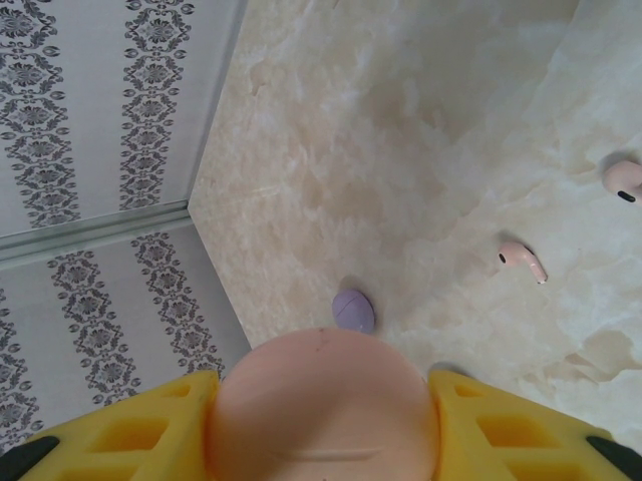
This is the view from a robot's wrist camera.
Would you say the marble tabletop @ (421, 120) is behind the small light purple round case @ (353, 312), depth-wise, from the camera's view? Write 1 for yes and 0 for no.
0

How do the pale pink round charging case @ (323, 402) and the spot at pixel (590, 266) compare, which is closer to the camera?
the pale pink round charging case @ (323, 402)

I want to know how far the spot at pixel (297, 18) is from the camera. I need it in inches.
~13.9 inches

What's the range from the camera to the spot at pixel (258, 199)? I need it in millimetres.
~505 millimetres

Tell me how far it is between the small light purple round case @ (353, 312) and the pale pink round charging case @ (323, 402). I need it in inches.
~12.1 inches

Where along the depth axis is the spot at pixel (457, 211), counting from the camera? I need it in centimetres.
~27.6 centimetres

